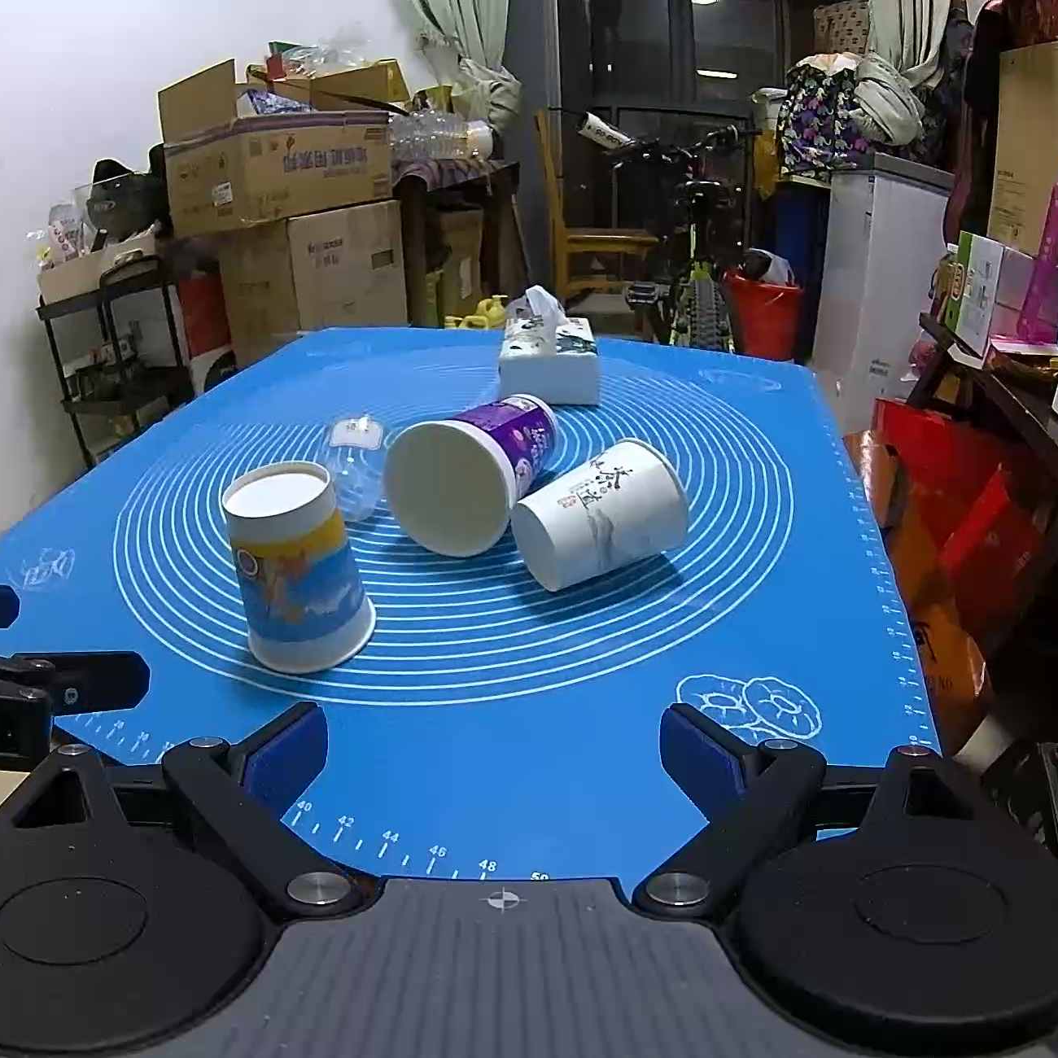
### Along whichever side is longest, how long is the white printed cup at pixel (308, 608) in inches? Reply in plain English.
3.9 inches or so.

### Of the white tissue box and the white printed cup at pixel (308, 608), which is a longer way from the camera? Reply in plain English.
I'd go with the white tissue box.

